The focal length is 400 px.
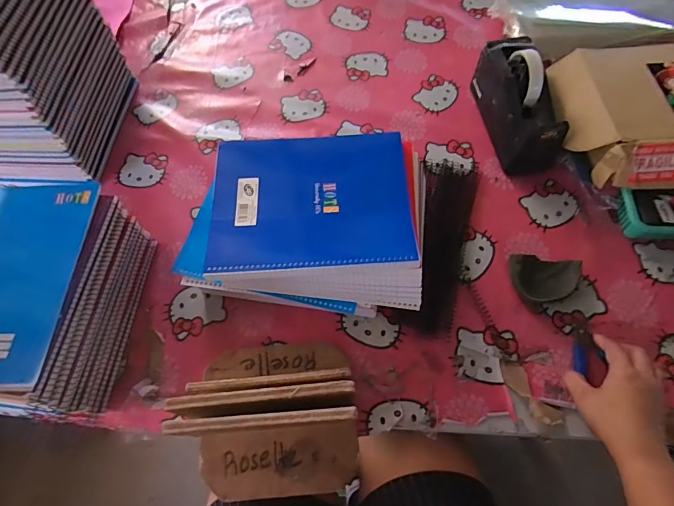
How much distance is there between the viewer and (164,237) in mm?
619

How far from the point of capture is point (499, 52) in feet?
2.084

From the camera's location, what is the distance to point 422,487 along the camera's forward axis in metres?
0.475

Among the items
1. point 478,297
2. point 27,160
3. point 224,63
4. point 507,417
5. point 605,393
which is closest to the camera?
point 605,393

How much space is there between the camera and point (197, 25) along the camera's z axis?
0.836 meters

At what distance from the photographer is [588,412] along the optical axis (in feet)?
1.456

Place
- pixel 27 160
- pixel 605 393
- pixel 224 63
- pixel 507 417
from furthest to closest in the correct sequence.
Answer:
1. pixel 224 63
2. pixel 27 160
3. pixel 507 417
4. pixel 605 393

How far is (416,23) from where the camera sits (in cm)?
80.7

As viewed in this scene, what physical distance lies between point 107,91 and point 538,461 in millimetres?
1351

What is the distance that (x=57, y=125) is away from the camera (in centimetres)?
57.7

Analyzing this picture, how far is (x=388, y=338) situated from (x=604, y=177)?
1.257 ft

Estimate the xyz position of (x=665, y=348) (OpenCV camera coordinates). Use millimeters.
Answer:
(424, 123, 532)

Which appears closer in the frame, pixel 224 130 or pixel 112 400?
pixel 112 400

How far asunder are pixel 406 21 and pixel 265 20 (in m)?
0.291

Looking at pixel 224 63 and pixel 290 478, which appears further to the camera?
pixel 224 63

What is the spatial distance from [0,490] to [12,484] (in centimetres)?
2.7

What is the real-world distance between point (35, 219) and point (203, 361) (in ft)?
0.906

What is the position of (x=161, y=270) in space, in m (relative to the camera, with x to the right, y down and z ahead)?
(-0.262, 0.027, 0.591)

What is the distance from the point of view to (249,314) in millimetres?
564

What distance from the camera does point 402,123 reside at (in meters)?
0.706

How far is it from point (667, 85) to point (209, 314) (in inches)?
29.19

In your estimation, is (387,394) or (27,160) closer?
(387,394)

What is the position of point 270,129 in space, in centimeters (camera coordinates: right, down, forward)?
(-11.8, -22.0, 71.1)
